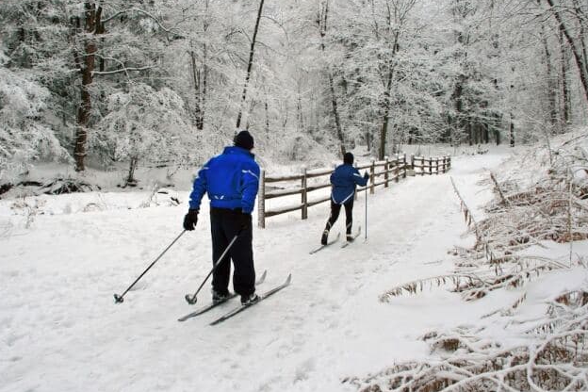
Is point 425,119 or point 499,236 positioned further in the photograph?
point 425,119

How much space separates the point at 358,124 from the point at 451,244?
2019 centimetres

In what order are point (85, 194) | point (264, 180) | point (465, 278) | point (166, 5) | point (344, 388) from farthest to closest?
point (166, 5) > point (85, 194) > point (264, 180) > point (465, 278) > point (344, 388)

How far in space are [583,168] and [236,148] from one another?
3.49m

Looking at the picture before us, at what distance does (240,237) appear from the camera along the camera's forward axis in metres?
4.06

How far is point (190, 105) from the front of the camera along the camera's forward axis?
1585 cm

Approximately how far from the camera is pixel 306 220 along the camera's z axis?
9.04 m

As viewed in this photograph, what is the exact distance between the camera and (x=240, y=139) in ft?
13.7

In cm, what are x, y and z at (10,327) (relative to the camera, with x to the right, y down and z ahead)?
(-277, 129, 335)

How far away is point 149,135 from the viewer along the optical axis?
13156 mm

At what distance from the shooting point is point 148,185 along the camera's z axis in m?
14.5

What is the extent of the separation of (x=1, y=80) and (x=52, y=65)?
263 cm

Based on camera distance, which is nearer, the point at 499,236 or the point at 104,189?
the point at 499,236

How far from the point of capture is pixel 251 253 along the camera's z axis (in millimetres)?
4163

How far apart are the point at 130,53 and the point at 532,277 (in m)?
15.4

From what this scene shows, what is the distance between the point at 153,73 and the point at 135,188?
5.19 m

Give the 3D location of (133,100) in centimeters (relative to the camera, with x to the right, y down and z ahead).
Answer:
(-629, -374, 1362)

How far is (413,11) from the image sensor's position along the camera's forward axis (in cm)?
2067

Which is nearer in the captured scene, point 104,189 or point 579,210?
point 579,210

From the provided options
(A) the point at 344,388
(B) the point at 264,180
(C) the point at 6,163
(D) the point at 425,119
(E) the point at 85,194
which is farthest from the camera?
(D) the point at 425,119

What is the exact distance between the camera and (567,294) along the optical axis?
101 inches

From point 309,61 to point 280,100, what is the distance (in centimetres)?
504

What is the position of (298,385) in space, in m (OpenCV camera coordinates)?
(0.02, 1.39, 2.66)
